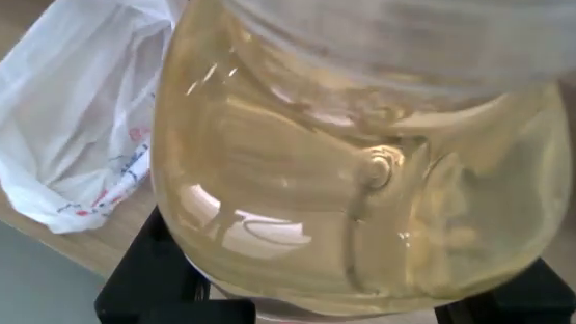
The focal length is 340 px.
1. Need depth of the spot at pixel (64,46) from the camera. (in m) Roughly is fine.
0.43
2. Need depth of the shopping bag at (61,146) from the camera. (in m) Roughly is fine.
0.46
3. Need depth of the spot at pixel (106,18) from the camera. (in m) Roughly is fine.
0.45
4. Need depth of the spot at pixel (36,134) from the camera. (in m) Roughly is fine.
0.44
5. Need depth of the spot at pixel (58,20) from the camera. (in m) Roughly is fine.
0.41
